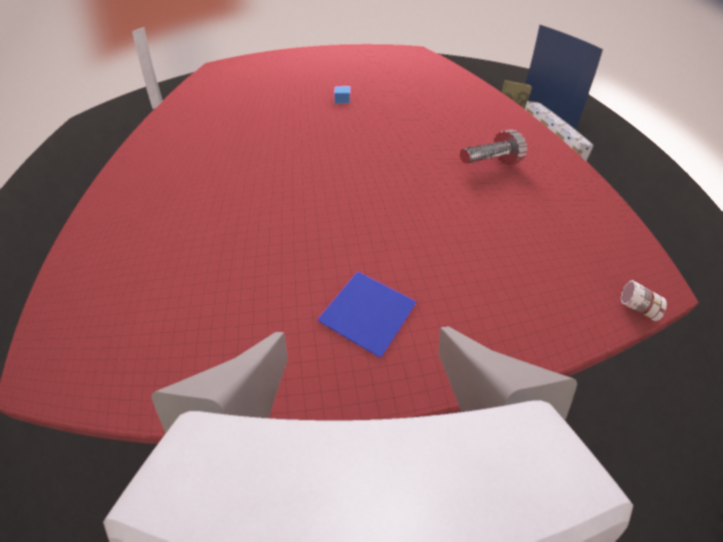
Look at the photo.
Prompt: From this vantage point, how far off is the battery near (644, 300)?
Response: Approximately 21.1 cm.

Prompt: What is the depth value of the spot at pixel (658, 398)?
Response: Approximately 72.7 cm.

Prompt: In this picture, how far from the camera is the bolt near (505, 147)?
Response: Approximately 35.2 cm.

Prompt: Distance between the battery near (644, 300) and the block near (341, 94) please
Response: Approximately 53.6 cm.

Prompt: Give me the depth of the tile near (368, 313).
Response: Approximately 22.6 cm.

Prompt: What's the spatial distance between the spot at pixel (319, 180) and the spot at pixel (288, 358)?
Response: Approximately 21.1 cm.

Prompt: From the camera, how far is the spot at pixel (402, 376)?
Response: Approximately 19.8 cm.

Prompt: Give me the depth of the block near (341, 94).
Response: Approximately 48.2 cm.

